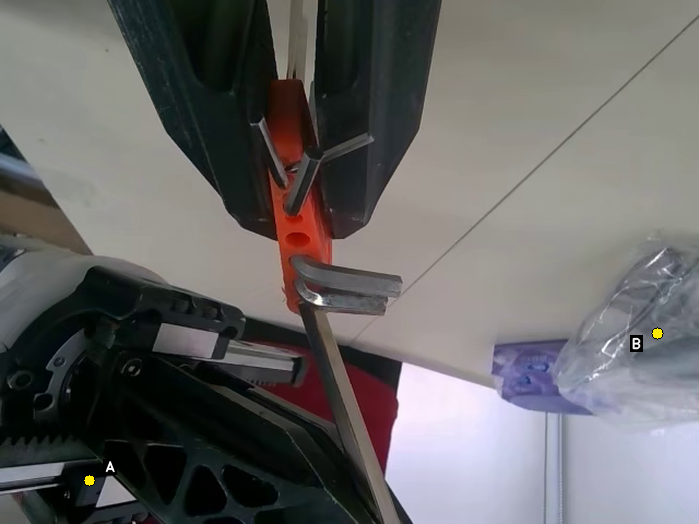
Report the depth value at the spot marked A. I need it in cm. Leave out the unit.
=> 9.5
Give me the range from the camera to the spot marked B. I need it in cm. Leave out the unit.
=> 30.7
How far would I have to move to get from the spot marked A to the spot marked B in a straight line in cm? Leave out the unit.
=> 35.1
